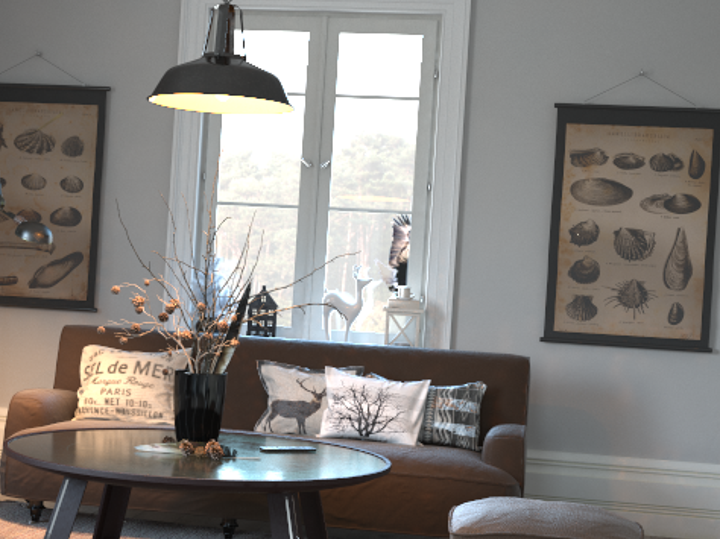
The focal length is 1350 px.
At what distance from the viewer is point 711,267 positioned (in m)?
6.34

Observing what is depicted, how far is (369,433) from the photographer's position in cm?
560

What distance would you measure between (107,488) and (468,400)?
65.0 inches

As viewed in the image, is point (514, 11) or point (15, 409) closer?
point (15, 409)

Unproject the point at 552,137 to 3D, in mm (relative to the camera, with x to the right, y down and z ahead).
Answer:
(915, -630, 6483)

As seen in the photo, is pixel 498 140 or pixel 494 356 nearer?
pixel 494 356

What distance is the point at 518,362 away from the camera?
5903 mm

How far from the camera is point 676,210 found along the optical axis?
636 centimetres

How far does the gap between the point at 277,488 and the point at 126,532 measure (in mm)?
1725

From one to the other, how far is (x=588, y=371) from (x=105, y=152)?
262 centimetres

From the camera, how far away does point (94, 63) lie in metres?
6.79

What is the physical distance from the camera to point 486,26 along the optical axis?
21.4 feet

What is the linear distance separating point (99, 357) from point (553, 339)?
213 centimetres

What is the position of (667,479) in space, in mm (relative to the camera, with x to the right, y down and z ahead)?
(1438, 982, 6356)

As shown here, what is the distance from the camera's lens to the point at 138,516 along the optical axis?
233 inches

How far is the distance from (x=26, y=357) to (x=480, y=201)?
7.95ft

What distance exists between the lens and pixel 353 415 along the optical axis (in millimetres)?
5612

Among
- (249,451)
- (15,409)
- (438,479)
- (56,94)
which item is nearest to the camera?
(249,451)

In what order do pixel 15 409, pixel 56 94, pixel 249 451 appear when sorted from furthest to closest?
pixel 56 94 → pixel 15 409 → pixel 249 451

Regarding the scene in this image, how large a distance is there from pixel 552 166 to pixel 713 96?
2.65 feet

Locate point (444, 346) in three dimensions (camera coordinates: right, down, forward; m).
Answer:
(0.40, 0.37, 6.49)

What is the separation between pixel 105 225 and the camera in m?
6.76

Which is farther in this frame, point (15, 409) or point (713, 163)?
point (713, 163)
